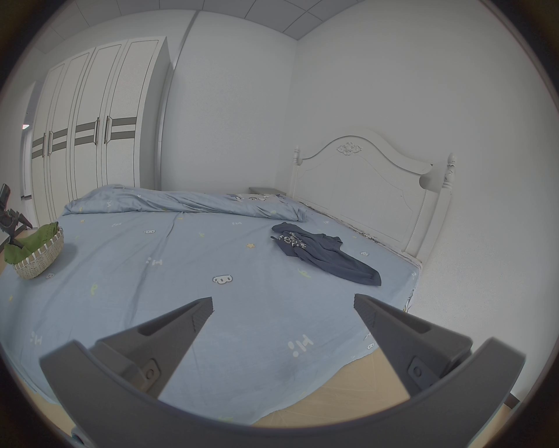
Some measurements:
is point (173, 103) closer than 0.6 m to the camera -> No.
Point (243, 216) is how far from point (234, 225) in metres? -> 0.15
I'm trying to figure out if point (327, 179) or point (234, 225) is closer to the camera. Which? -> point (234, 225)
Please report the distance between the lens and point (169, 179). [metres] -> 1.52
